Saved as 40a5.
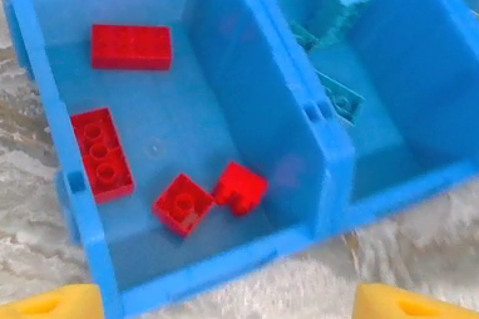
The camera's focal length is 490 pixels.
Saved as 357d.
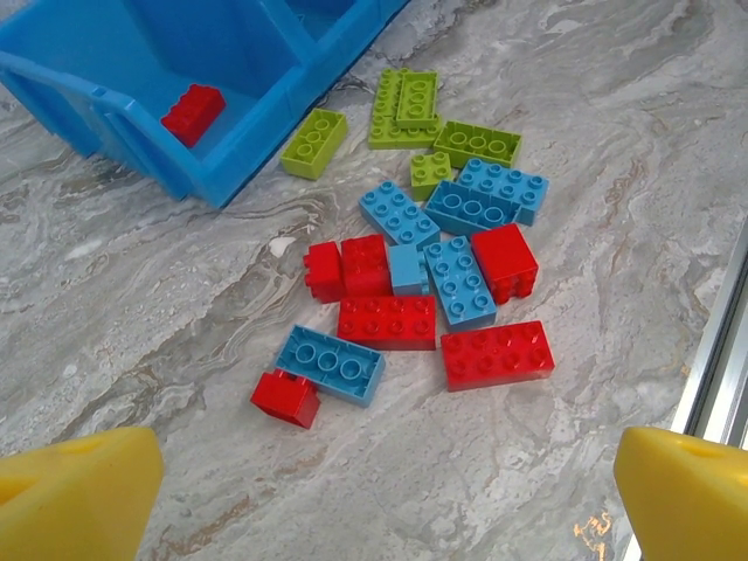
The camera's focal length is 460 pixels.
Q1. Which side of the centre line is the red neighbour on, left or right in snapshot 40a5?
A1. left

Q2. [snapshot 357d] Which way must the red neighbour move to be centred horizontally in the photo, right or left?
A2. left

